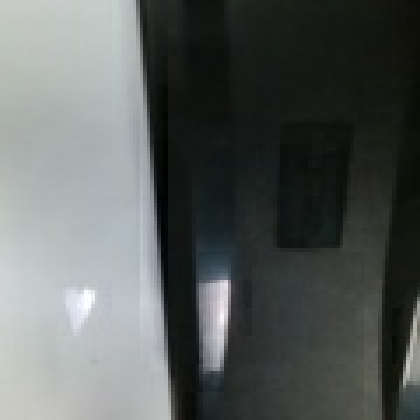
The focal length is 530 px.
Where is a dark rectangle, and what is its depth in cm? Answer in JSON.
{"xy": [313, 155], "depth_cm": 7.6}
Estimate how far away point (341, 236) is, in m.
0.08
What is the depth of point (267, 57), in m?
0.07
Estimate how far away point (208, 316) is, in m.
0.09
